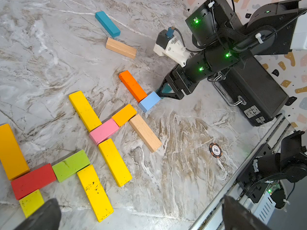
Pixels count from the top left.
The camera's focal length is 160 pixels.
Question: Width across the red block at (x=33, y=181), please.
A) 11.4 cm B) 7.3 cm C) 4.6 cm D) 2.9 cm
Answer: D

